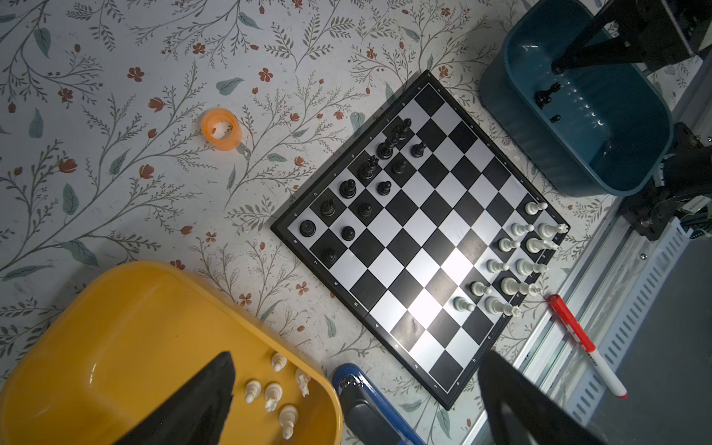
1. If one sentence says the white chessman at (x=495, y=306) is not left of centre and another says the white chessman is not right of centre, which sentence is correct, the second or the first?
the first
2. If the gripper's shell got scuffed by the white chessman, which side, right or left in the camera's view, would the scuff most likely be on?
right
